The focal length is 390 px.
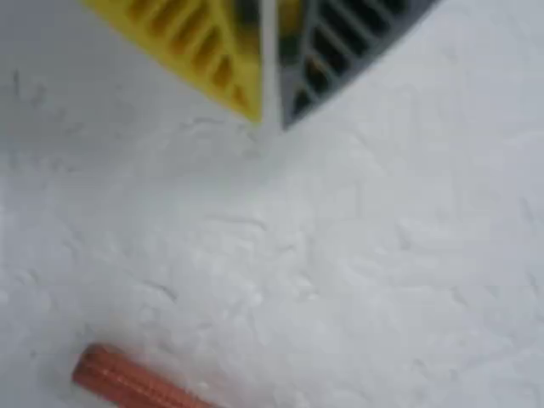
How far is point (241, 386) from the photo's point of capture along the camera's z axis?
142 mm

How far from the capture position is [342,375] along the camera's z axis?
138 millimetres

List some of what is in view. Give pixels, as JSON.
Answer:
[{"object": "bolt", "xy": [127, 382]}]

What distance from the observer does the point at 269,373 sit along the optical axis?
0.458 ft

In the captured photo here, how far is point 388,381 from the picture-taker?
13.7cm

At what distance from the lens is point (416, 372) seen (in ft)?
0.45

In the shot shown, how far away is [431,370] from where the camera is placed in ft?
0.45
